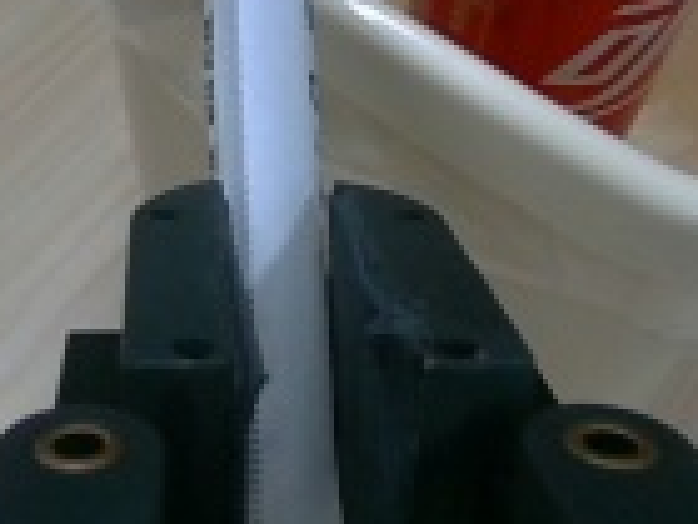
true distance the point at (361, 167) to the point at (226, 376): 12 centimeters
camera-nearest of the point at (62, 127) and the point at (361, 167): the point at (361, 167)
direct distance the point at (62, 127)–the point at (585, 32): 19 centimeters
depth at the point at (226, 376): 8 centimeters
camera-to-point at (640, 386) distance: 23 centimeters
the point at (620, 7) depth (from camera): 20 centimeters
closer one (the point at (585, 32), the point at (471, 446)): the point at (471, 446)
